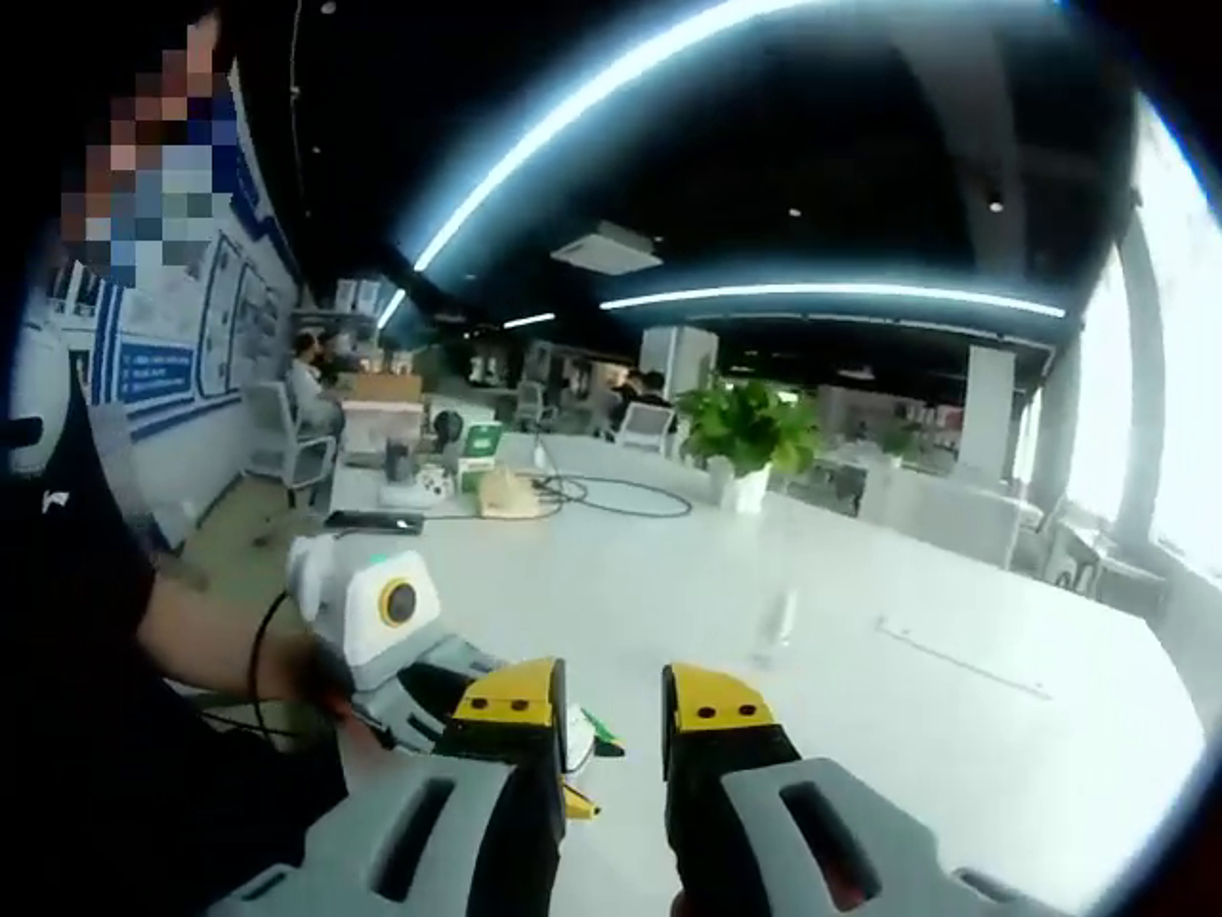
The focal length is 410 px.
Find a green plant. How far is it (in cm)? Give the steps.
Location: (749, 425)
Edges: (748, 381), (748, 472)
Span in pixels = 472 - 381 = 91 px
Physical span: about 20.7 cm
Distance = focal length * physical span / span in pixels = 410 * 20.7 / 91 = 93.3 cm
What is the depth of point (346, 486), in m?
0.706
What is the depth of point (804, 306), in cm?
408.8
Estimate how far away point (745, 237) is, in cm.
300.6
